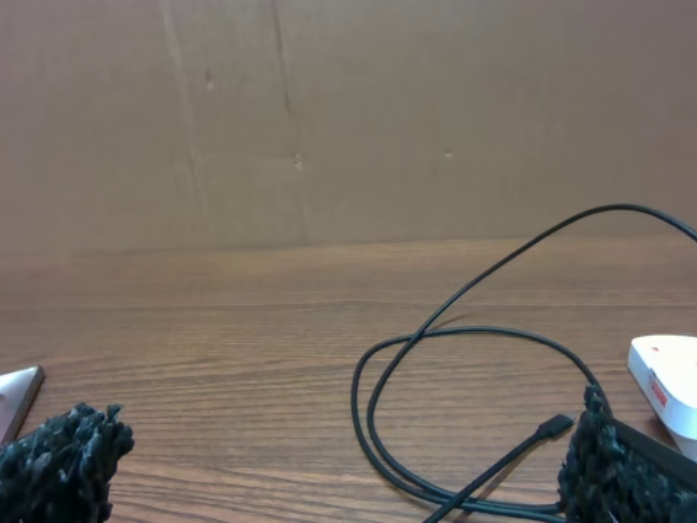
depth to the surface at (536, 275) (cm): 51.4
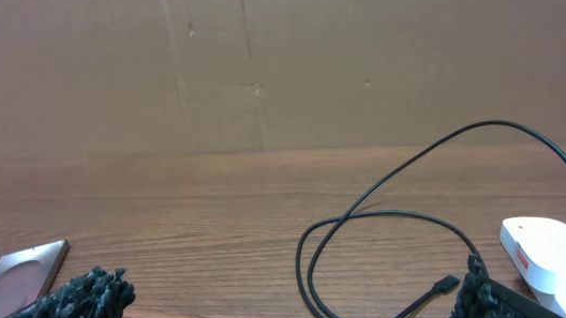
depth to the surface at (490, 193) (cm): 44.3
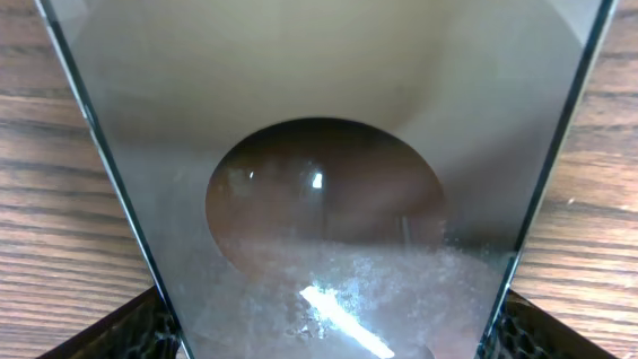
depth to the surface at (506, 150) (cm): 6.1
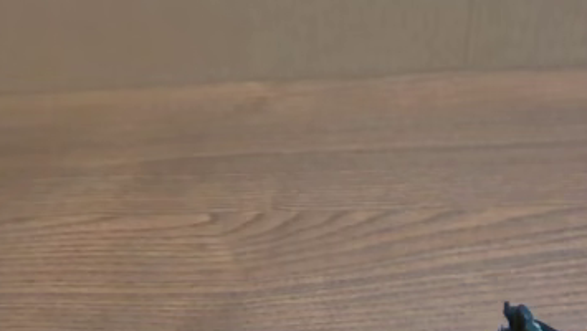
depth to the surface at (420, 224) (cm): 38.9
